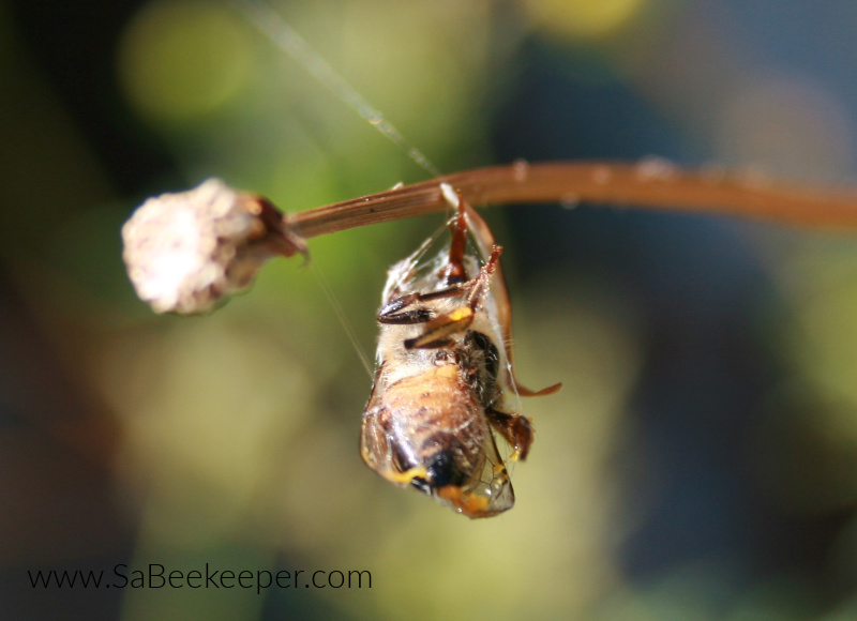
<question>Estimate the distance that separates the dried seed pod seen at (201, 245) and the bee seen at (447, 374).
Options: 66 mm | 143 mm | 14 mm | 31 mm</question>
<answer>14 mm</answer>
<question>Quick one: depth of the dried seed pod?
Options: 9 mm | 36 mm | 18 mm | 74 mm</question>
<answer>36 mm</answer>
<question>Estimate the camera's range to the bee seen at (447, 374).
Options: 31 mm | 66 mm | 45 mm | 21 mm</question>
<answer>45 mm</answer>
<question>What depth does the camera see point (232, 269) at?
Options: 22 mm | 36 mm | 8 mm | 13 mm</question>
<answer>36 mm</answer>
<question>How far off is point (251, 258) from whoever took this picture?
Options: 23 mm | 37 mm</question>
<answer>37 mm</answer>
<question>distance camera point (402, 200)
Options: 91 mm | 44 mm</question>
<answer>44 mm</answer>
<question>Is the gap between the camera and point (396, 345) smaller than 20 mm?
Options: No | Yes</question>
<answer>No</answer>
